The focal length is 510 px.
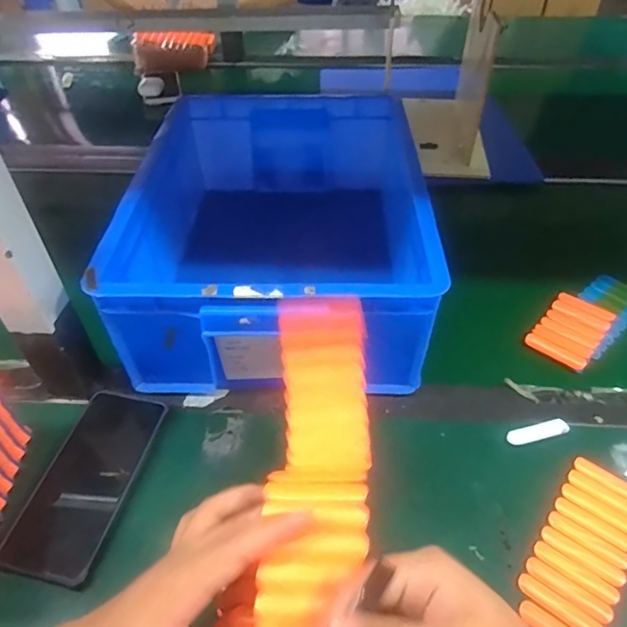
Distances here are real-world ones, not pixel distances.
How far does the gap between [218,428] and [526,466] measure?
28.8cm

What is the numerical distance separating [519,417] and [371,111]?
0.456 meters

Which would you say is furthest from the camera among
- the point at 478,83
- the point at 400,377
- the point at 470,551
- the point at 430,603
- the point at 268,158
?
the point at 478,83

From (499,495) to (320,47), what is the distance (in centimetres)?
112.8

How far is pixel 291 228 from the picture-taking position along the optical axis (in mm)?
797

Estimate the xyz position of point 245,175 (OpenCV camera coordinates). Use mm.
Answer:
(-101, -206, 762)

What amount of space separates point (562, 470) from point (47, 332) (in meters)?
0.469

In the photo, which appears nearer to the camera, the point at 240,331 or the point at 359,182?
the point at 240,331

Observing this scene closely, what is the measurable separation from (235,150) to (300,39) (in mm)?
634

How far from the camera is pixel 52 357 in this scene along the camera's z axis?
0.462 m

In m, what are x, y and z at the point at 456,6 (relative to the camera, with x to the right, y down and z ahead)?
(0.409, -0.880, 1.460)

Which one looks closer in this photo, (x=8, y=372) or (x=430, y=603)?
(x=430, y=603)

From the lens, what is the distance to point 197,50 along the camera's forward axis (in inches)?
45.05

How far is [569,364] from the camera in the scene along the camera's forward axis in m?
0.540

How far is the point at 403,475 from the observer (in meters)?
0.455

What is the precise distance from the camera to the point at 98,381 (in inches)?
19.96

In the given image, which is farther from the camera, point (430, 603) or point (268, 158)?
point (268, 158)

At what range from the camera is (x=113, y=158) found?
92.1 cm

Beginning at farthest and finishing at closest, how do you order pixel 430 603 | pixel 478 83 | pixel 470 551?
pixel 478 83 > pixel 470 551 > pixel 430 603

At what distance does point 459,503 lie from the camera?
17.18 inches

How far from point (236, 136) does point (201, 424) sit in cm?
43.0

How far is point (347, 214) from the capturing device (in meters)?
0.778

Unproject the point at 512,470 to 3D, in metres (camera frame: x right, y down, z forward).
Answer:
(0.177, 0.140, 0.454)
